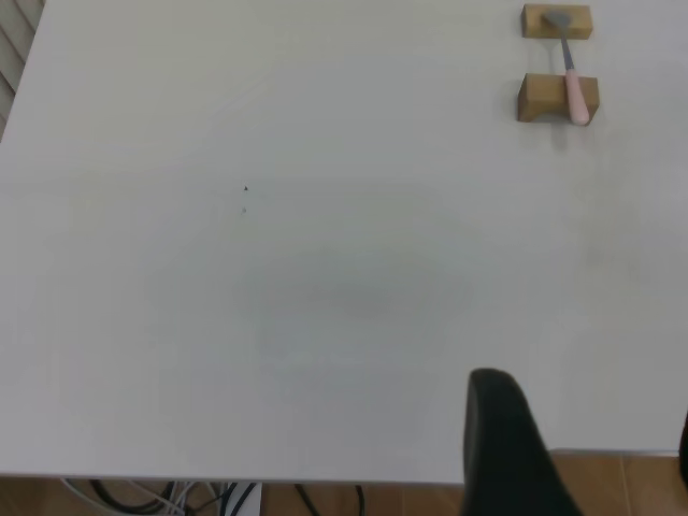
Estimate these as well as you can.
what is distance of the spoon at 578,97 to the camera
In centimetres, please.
around 54.0 cm

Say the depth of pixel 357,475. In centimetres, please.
around 44.5 cm

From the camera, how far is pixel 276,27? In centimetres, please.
around 62.6 cm

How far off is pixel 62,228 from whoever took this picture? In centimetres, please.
around 53.2 cm

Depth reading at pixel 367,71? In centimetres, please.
around 60.2 cm

